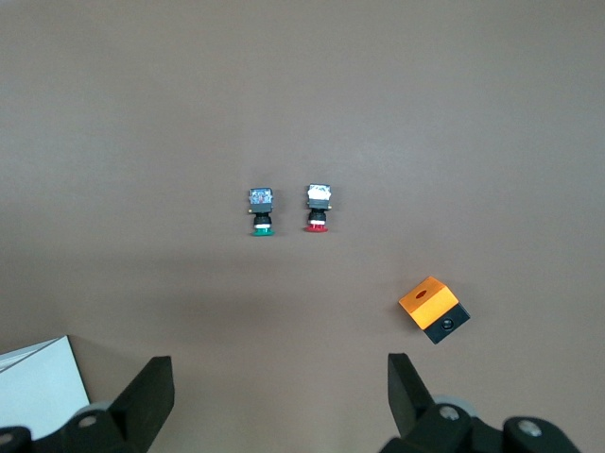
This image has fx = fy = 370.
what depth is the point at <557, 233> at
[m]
0.626 metres
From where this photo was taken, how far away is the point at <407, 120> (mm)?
613 millimetres
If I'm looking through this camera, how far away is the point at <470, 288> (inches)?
25.1 inches
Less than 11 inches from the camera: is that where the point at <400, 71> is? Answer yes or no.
No
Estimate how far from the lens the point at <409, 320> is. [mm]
645 millimetres
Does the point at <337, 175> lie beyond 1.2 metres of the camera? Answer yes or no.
No
